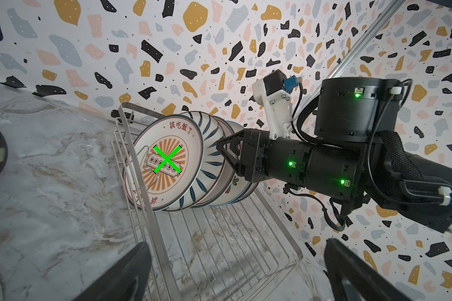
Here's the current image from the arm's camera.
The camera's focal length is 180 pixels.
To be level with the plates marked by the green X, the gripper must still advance 244 millimeters.
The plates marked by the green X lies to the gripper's left.
